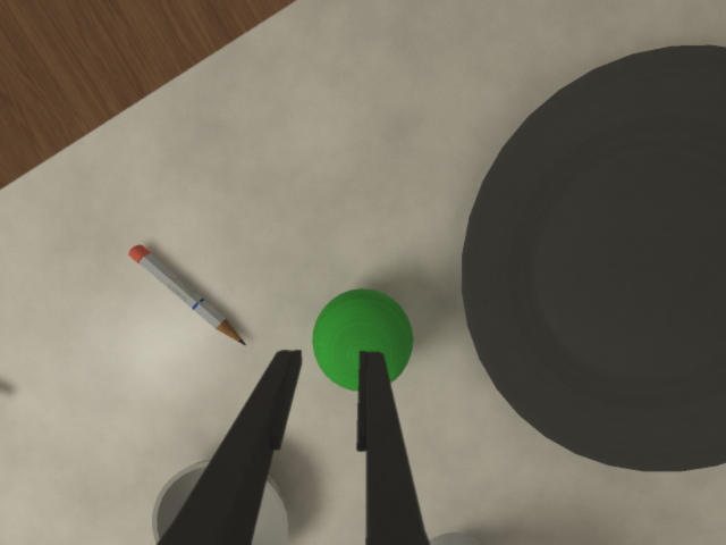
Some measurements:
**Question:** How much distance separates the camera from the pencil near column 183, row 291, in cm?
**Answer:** 20.9 cm

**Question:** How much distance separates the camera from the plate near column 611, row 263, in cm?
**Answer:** 20.7 cm

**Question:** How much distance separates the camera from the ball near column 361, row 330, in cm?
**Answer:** 16.3 cm

